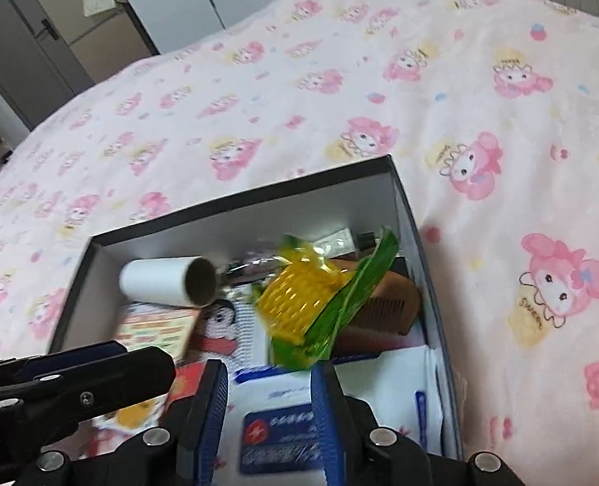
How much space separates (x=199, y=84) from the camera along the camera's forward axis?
0.740m

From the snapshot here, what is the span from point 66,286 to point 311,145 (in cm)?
40.1

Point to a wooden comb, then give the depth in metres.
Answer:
[388,316], 0.239 metres

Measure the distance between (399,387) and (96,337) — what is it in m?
0.277

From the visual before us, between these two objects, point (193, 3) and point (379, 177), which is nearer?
point (379, 177)

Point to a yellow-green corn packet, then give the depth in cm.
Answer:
(313, 299), 22.0 cm

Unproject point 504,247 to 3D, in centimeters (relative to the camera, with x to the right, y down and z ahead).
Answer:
(16.9, 0.0, 25.9)

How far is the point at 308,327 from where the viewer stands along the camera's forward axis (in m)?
0.209

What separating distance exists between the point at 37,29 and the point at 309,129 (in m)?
2.652

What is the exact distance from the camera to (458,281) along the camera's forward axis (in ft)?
0.880

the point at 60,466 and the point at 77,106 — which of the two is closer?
the point at 60,466

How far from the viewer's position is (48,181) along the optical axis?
0.718 metres

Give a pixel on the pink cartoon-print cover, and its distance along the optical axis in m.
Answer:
[561,172], 0.261 m

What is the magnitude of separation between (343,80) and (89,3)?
1810 millimetres

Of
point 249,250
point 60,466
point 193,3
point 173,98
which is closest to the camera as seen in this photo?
point 60,466

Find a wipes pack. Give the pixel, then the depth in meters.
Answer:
(285, 437), 0.185 meters

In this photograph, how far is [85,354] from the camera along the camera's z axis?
138 millimetres

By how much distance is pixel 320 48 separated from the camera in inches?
26.42

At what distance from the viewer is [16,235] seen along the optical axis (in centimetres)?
60.5

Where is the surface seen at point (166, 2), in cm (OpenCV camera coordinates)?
(-65.4, -129.9, 146.9)

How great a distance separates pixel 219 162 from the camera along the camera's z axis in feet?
1.614

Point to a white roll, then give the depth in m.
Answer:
[169, 281], 0.278 m
